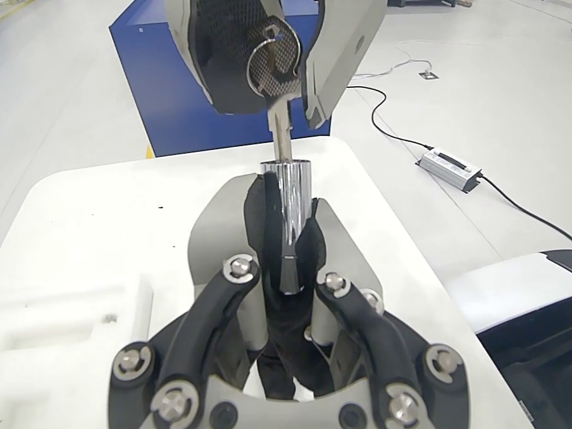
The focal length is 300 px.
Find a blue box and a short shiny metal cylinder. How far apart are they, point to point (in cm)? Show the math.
Blue box: at (180, 121), depth ≈ 62.1 cm
Short shiny metal cylinder: at (292, 174), depth ≈ 10.8 cm
Offset in the image plane ≈ 27.9 cm
Depth offset = 62.1 − 10.8 = 51.3 cm
Total distance = √(offset in the image plane² + depth offset²) = √(27.9² + 51.3²) = 58.4 cm
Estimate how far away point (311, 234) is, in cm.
10.8
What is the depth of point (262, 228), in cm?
10.7
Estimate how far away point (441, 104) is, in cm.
203.4
